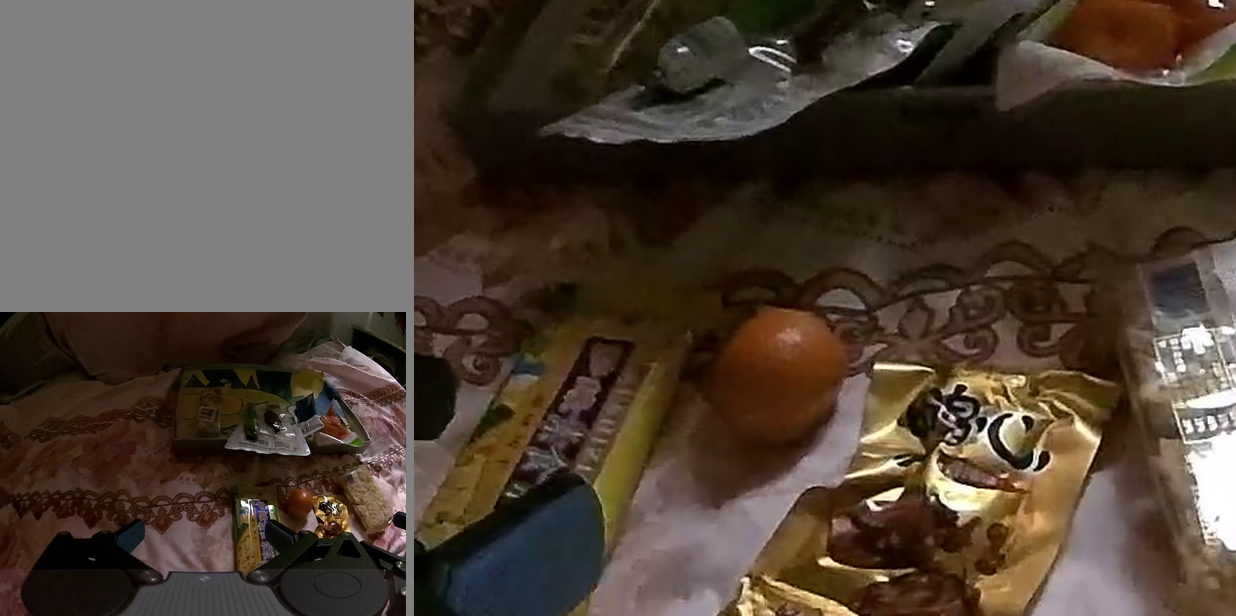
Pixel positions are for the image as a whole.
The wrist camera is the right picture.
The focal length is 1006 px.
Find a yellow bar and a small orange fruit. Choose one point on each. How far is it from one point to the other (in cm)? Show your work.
Yellow bar: at (574, 432), depth ≈ 24.0 cm
Small orange fruit: at (778, 374), depth ≈ 23.8 cm
Difference in the image plane ≈ 5.6 cm
Depth difference = 24.0 - 23.8 = 0.2 cm
Distance = √(difference in the image plane² + depth difference²) = √(5.6² + 0.2²) = 5.6 cm
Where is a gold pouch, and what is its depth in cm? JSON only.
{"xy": [916, 567], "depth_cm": 21.2}
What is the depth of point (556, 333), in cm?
27.0
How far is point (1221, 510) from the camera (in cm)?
19.1
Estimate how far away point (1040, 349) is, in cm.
25.4
